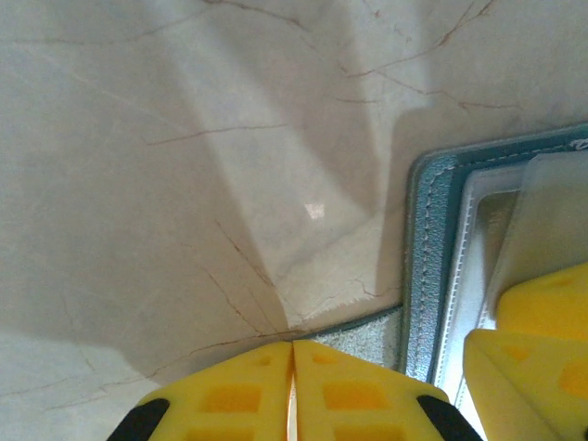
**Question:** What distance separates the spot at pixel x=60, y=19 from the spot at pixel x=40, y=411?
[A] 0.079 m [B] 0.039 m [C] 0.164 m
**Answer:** [A] 0.079 m

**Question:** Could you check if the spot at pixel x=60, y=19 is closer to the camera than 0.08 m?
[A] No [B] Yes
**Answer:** [B] Yes

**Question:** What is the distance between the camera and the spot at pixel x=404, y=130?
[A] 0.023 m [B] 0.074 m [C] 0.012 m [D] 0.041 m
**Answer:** [B] 0.074 m

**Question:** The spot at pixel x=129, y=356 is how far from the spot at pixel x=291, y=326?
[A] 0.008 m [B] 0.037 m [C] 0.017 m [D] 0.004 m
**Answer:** [B] 0.037 m

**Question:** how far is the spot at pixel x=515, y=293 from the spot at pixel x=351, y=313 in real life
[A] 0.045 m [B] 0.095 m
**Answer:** [A] 0.045 m

